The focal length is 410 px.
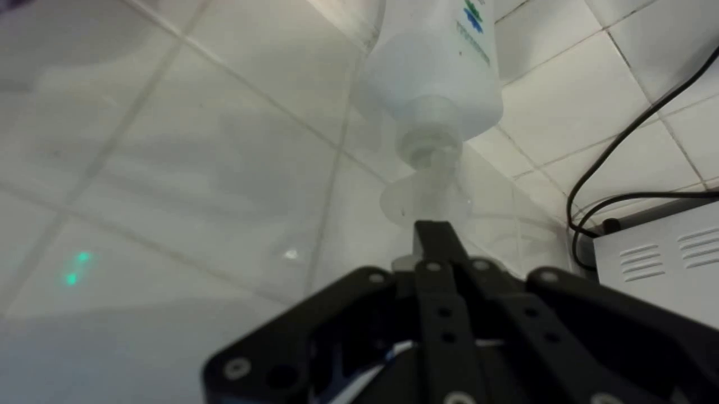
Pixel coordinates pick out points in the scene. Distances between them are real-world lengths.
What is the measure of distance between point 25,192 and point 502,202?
0.372 meters

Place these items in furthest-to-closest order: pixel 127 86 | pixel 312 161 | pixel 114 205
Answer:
1. pixel 312 161
2. pixel 127 86
3. pixel 114 205

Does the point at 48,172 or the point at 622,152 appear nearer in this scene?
the point at 48,172

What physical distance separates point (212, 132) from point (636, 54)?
12.15 inches

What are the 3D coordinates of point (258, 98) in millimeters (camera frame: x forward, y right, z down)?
(241, -60, -61)

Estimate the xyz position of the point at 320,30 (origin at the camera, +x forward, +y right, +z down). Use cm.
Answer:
(30.3, -3.0, -12.7)

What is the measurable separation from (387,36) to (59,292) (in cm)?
17.0

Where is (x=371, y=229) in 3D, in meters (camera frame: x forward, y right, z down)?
(0.270, 0.007, 0.018)

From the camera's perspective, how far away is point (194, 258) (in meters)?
0.186

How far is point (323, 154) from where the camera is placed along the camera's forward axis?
0.861 feet

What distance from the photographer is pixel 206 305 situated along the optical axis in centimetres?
18.3

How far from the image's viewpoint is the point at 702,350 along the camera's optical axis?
0.300 ft

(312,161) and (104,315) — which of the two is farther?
(312,161)

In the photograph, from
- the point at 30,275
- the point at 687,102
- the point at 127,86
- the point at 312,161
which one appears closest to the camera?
the point at 30,275

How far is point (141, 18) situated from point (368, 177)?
0.518 ft

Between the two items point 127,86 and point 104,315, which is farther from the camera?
point 127,86

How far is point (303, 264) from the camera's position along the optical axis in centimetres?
22.4

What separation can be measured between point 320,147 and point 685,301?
1.202ft

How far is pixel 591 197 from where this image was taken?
45.1cm

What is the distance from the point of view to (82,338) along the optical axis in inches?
5.87

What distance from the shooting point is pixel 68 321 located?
148 millimetres

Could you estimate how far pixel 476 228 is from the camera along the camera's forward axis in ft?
1.182

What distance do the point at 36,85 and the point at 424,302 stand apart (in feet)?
0.575
